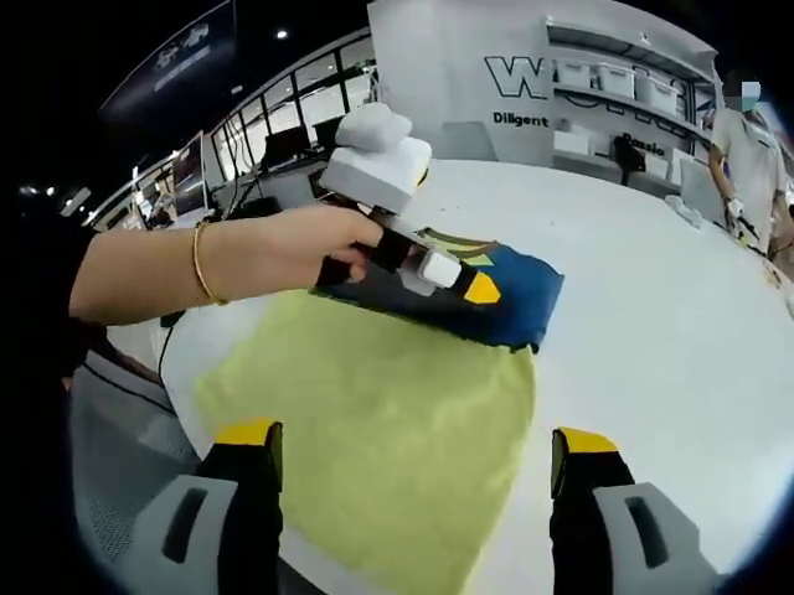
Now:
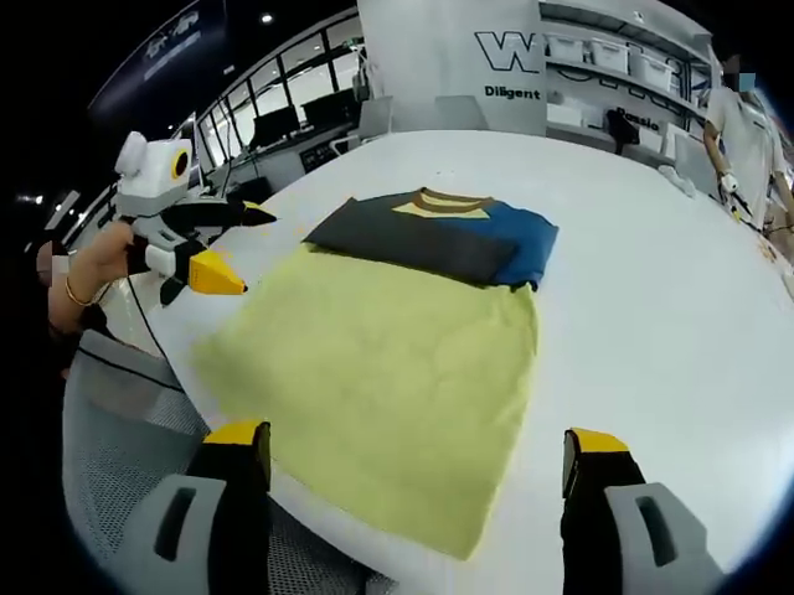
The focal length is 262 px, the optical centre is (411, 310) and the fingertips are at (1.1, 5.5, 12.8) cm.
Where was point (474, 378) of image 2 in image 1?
[467, 444]
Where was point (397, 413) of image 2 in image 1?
[389, 472]
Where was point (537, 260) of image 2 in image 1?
[540, 317]
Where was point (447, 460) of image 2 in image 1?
[436, 521]
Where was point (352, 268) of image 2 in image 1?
[350, 315]
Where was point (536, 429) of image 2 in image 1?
[526, 488]
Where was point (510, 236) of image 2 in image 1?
[513, 287]
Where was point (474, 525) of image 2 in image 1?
[459, 581]
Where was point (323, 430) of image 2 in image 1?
[316, 481]
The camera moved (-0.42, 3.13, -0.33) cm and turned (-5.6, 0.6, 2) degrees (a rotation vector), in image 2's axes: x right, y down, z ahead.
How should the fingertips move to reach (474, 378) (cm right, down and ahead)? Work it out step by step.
Match in image 1: (467, 444)
Lens distortion: too large to triangulate
Estimated depth ≈ 19.5 cm
Right of the camera ≈ 4.9 cm
Down from the camera ≈ 5.3 cm
Offset = (right, down, depth) − fingertips = (4.9, 5.3, 19.5) − (1.1, 5.5, 12.8) = (3.8, -0.2, 6.7) cm
Would closing now pinch that exact spot? no
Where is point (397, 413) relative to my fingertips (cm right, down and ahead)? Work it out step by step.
Match in image 1: (389, 472)
Lens distortion: too large to triangulate
Estimated depth ≈ 18.6 cm
Right of the camera ≈ -1.0 cm
Down from the camera ≈ 7.7 cm
Offset = (right, down, depth) − fingertips = (-1.0, 7.7, 18.6) − (1.1, 5.5, 12.8) = (-2.1, 2.2, 5.8) cm
Would closing now pinch that exact spot? no
